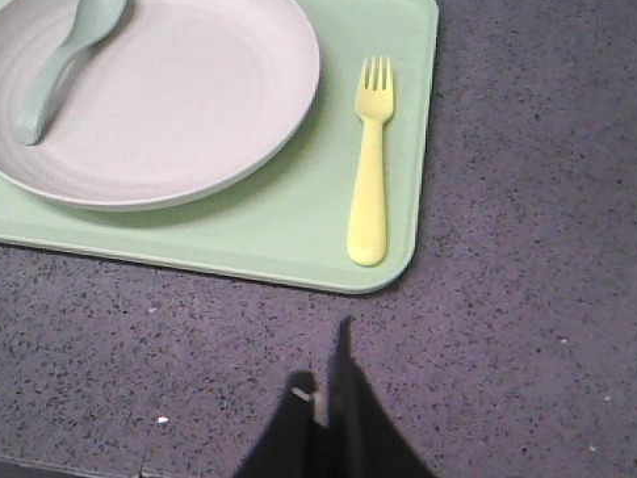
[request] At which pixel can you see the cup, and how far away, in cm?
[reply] cup not visible
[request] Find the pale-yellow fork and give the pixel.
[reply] (371, 159)
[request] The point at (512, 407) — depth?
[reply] roughly 32.1 centimetres
